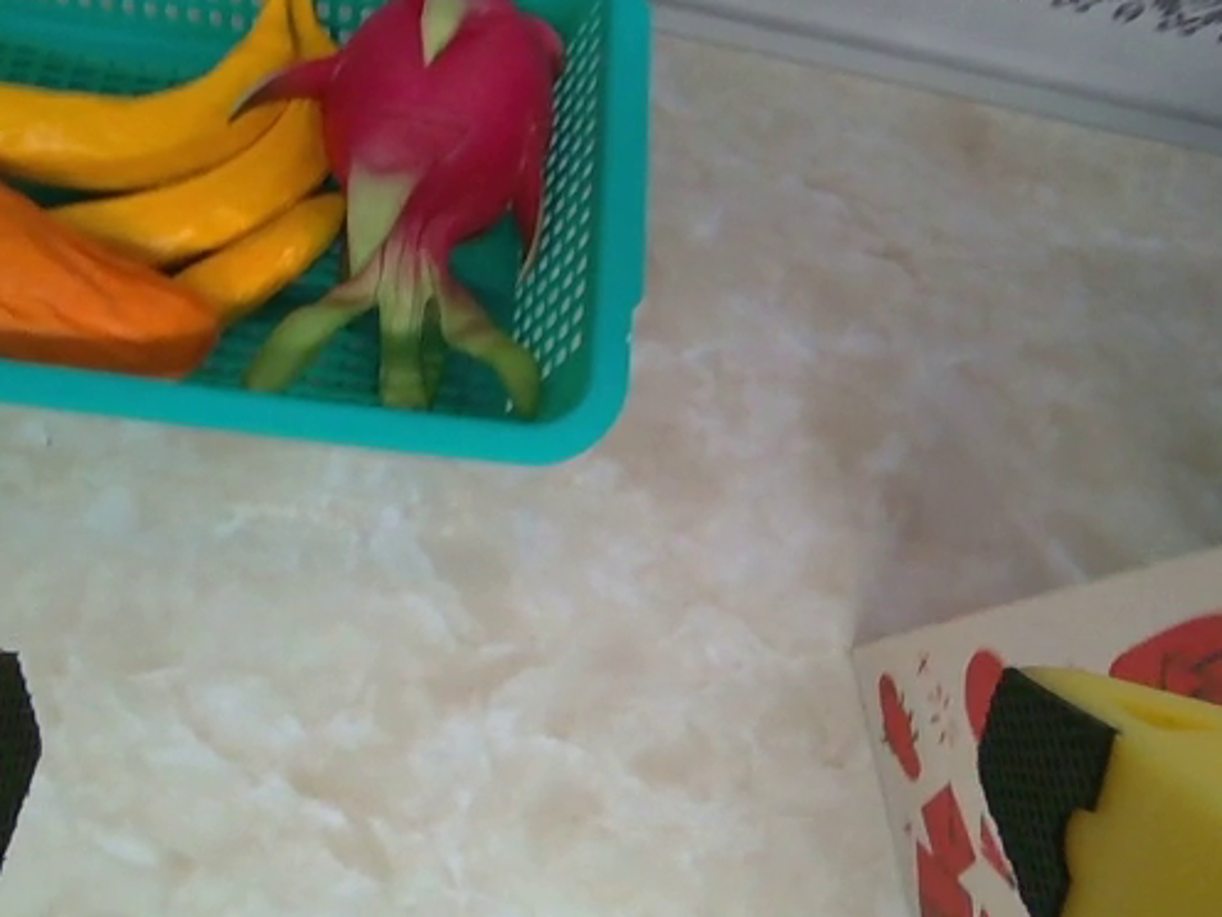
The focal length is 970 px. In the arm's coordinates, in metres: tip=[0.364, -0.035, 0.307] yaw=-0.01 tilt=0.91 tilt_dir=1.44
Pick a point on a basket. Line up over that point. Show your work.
Basket: pixel (617, 129)
Going straight down, the gripper lands at: (385, 792)
Error right in the image ≈ 0.070 m
Error up in the image ≈ 0.225 m
Image right, in the arm's axes = (cos(yaw), sin(yaw)) = (cos(-0.01), sin(-0.01)) = (1.000, -0.010)
Image up, in the arm's axes = (-sin(yaw), cos(yaw)) = (0.010, 1.000)
Move = error right * image right + error up * image up = 0.070 * (1.000, -0.010) + 0.225 * (0.010, 1.000) = (0.072, 0.224) m
New position = tip + move = (0.364, -0.035) + (0.072, 0.224) = (0.436, 0.189) m
Distance to move = sqrt(0.072^2 + 0.224^2) = 0.235 m
Lined up already (within 0.02 m)? 0.235 >= 0.02, so no
